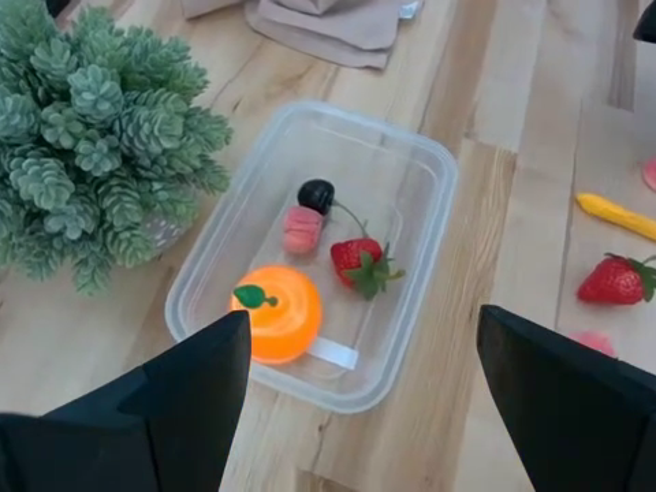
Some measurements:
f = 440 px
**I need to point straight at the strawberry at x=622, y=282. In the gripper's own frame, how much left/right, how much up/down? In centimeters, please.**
17.7 cm right, 5.6 cm down

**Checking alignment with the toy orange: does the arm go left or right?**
Left

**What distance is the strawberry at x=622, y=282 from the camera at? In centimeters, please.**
27.3 cm

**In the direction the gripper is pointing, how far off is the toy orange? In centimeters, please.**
11.6 cm

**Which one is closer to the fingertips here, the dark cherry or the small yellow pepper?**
The dark cherry

